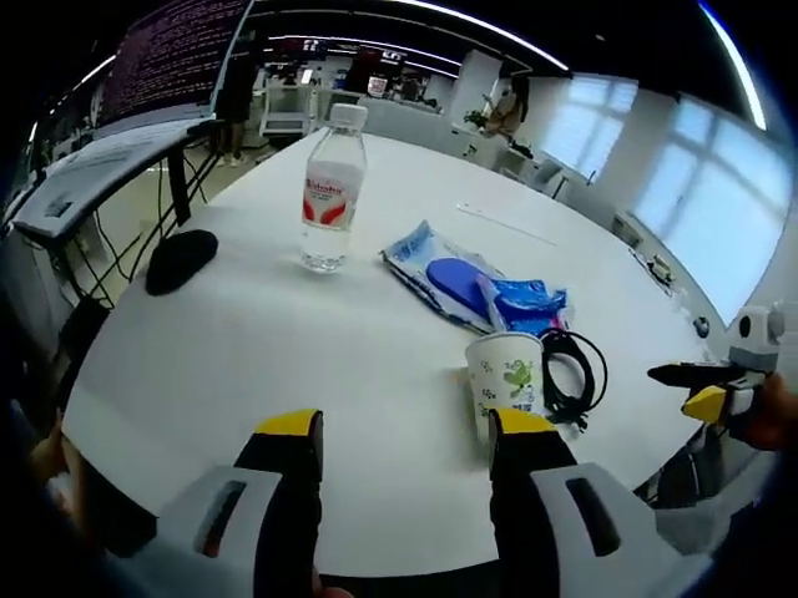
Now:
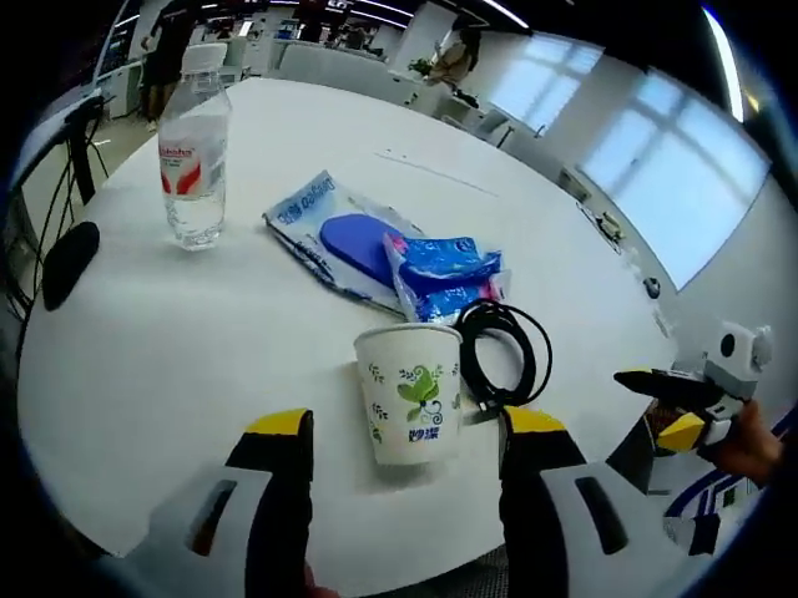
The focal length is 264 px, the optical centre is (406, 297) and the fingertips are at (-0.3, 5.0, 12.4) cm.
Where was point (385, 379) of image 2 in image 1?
[494, 370]
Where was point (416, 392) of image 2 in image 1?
[517, 378]
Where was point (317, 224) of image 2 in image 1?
[423, 264]
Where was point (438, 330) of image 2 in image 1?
[529, 338]
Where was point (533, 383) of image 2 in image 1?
[592, 394]
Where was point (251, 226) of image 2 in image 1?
[369, 260]
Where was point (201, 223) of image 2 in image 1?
[331, 251]
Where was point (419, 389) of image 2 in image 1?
[519, 376]
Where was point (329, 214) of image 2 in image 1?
[432, 257]
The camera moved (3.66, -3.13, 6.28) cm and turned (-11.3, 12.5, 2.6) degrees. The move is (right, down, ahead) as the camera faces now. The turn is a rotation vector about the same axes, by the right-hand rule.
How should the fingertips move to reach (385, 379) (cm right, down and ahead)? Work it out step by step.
Same point in image 1: (494, 370)
Lens distortion: small
Without the rotation = (494, 370) rotated by (11.3, -12.5, -2.6) degrees = (433, 312)
Parallax in y = 312 − 379 = -67 px
Pixels from centre = 312 − 297 = 15 px
Depth = (focal length × move down − pixels from centre × move ahead) / parallax = (264 × (-3.13) − 15 × 6.28) / (-67) = (-826.32 − 94.2) / (-67) = -920.52 / (-67) = 13.7 cm
Right of the camera = (x − centre x) × depth / focal length = (385 − 406) × 13.7 / 264 = -1.1 cm
Down from the camera = (y − centre y) × depth / focal length = (379 − 297) × 13.7 / 264 = 4.3 cm
From the fingertips = (right, down, depth) − fingertips = (-1.1, 4.3, 13.7) − (-0.3, 5.0, 12.4) = (-0.8, -0.7, 1.3) cm
Between the fingers? maybe
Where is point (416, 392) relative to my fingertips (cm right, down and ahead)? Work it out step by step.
Same point in image 1: (517, 378)
Lens distortion: small
Without the rotation = (517, 378) rotated by (11.3, -12.5, -2.6) degrees = (453, 317)
Parallax in y = 317 − 392 = -75 px
Pixels from centre = 317 − 297 = 20 px
Depth = (focal length × move down − pixels from centre × move ahead) / parallax = (264 × (-3.13) − 20 × 6.28) / (-75) = (-826.32 − 125.6) / (-75) = -951.92 / (-75) = 12.7 cm
Right of the camera ≈ 0.5 cm
Down from the camera ≈ 4.8 cm
From the fingertips = (right, down, depth) − fingertips = (0.5, 4.8, 12.7) − (-0.3, 5.0, 12.4) = (0.8, -0.2, 0.3) cm
Between the fingers? yes
